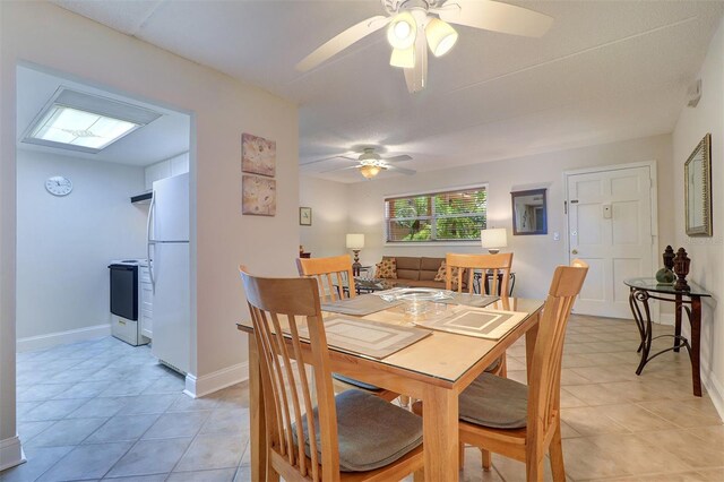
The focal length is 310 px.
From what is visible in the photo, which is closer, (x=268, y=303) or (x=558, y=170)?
(x=268, y=303)

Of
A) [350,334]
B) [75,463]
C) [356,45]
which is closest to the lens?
[350,334]

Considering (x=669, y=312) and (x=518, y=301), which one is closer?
(x=518, y=301)

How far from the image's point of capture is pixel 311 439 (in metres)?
0.80

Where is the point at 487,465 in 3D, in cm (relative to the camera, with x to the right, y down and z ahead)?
(58, 105, 147)

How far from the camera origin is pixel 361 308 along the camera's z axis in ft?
4.87

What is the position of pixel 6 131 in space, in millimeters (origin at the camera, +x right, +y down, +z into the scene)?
(-1719, -527, 1521)

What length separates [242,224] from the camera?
98.4 inches

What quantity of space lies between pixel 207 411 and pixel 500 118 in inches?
144

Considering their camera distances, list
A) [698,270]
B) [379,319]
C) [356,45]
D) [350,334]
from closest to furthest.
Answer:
[350,334], [379,319], [356,45], [698,270]

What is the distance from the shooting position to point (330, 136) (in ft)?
12.4

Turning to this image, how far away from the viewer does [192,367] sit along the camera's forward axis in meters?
2.25

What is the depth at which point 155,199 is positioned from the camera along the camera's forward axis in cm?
279

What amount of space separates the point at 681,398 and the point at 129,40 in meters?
4.25

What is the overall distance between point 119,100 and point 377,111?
6.93 feet

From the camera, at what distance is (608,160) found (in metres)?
4.19

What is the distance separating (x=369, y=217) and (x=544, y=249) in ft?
10.6

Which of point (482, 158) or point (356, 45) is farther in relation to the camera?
point (482, 158)

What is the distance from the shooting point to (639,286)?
2.48m

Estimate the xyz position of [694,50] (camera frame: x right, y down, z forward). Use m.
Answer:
(2.24, -1.29, 2.12)

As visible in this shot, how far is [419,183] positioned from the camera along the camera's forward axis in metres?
5.91

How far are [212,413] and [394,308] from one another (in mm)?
1445

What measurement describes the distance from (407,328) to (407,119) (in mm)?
2711
